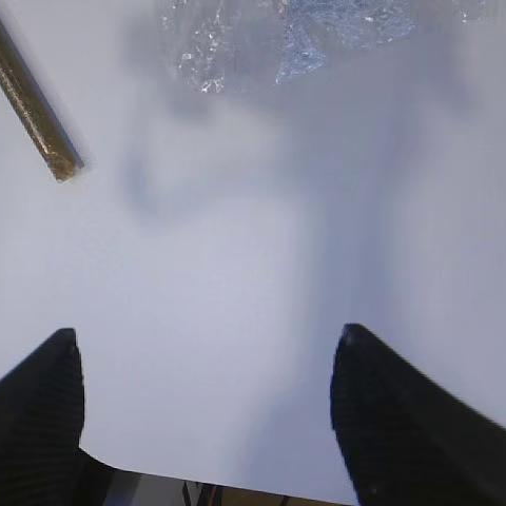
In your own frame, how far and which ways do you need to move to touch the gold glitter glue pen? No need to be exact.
100 mm left; 42 mm up; 187 mm forward

